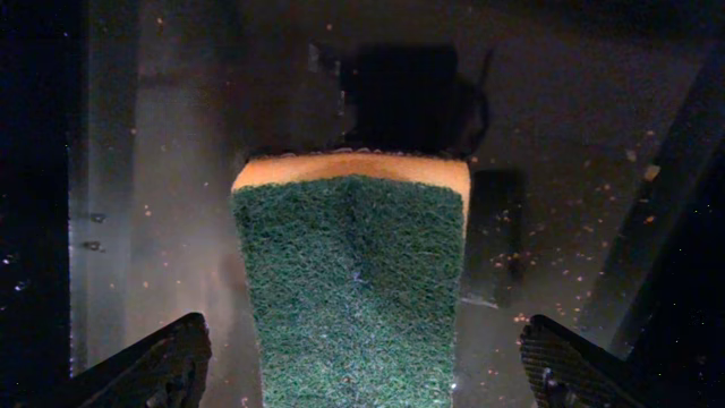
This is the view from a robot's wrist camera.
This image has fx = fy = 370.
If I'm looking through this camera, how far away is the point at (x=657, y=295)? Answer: 10.3 cm
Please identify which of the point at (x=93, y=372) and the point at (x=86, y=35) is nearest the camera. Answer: the point at (x=93, y=372)
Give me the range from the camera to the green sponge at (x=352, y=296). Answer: 9.1 cm
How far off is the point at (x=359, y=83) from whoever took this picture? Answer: 9.4 cm
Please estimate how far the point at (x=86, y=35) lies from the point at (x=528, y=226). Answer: 12.8 cm
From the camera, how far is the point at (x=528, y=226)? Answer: 10.3 cm
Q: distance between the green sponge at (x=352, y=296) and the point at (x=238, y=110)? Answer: 5.7 cm
